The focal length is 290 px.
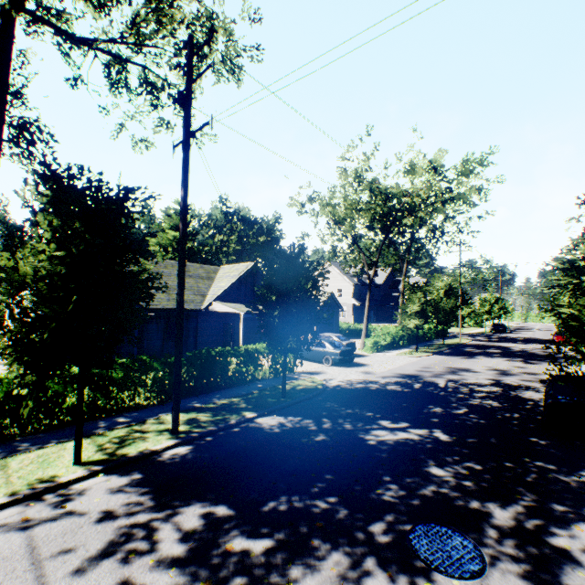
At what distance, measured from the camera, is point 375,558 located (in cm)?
456

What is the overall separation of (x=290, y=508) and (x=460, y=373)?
16.0 metres

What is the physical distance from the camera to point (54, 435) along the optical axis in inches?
325

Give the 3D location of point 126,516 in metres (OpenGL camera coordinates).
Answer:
(-3.04, -4.11, -5.36)

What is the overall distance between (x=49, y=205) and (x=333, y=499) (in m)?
8.88

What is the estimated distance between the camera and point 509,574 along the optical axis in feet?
14.3

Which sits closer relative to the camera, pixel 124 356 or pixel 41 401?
pixel 41 401

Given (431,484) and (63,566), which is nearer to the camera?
(63,566)

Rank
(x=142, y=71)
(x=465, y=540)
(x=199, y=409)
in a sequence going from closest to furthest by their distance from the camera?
(x=465, y=540) → (x=199, y=409) → (x=142, y=71)

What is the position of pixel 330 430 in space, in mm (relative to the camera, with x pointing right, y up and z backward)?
(1198, -4372, -9234)

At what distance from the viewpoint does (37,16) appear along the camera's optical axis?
9398mm

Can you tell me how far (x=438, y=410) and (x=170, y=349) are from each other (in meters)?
18.0

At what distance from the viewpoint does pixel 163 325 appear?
840 inches

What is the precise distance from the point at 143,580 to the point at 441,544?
4647 mm

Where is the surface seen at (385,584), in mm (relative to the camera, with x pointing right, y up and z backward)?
(1316, -4142, -4148)

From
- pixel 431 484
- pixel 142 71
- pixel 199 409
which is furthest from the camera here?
pixel 142 71

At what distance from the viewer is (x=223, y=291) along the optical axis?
80.9 feet

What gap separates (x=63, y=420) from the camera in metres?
8.83

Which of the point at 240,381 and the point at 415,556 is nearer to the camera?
the point at 415,556

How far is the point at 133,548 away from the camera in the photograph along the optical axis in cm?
466

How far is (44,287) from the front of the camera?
576cm

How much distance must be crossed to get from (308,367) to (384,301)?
142 feet

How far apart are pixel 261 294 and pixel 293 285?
1373mm
